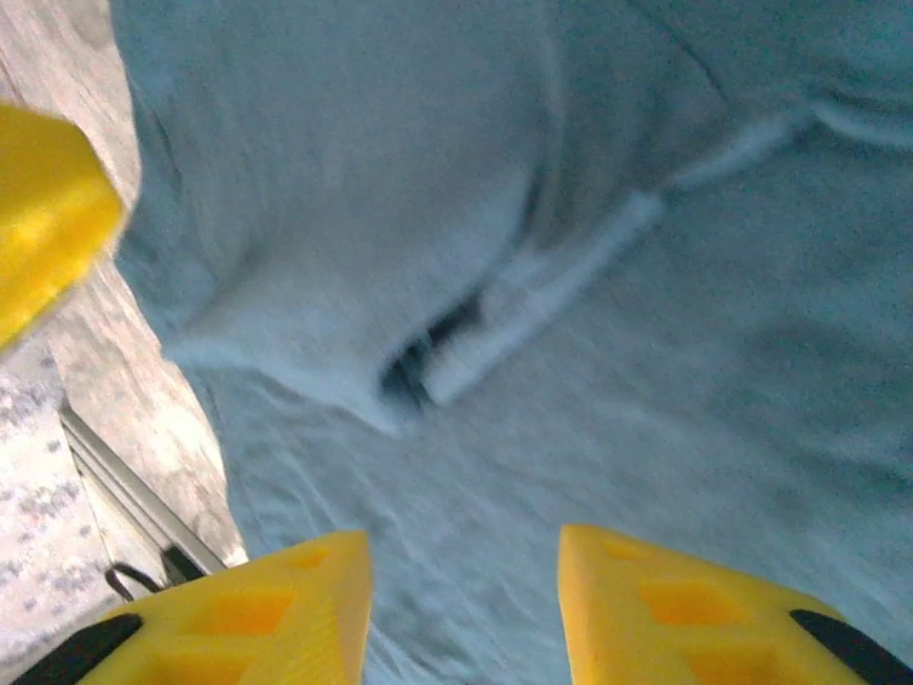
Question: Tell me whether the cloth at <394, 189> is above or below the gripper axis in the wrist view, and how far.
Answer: up by 4.7 centimetres

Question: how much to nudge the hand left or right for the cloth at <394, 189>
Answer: left by 1.7 centimetres

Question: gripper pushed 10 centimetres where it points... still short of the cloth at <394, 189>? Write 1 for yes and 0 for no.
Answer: 0

